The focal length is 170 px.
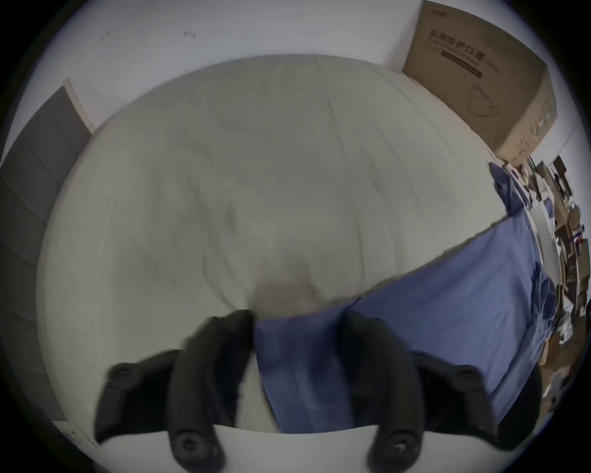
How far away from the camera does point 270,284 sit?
120mm

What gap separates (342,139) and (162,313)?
9.95 inches

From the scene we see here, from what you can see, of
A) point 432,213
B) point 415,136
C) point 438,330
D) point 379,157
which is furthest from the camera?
point 415,136

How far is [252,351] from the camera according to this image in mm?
111

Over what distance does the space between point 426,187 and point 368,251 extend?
0.389 feet

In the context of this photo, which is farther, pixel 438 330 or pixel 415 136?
pixel 415 136

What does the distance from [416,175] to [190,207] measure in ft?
0.806

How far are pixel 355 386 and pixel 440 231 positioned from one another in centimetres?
16.0

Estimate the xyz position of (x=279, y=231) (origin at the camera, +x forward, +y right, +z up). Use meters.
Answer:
(0.135, -0.013, 0.004)

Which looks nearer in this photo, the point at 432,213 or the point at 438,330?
the point at 438,330

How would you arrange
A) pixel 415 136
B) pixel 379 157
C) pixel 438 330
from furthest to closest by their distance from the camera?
pixel 415 136 > pixel 379 157 > pixel 438 330

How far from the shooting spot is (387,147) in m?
0.181

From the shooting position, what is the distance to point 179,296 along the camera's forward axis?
0.371 feet

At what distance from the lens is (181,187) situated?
15.2 centimetres

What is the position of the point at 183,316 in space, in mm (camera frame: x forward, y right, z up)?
(108, -87, -61)

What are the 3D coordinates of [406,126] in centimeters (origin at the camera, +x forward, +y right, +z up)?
(21.0, 17.9, 18.0)

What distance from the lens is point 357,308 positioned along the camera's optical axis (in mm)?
129

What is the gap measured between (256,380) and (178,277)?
101 mm

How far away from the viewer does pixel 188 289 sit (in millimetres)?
116

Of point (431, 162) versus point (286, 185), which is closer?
point (286, 185)

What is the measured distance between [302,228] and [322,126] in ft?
0.480

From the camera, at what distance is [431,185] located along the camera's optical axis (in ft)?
0.527

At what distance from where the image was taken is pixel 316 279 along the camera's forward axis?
122 mm
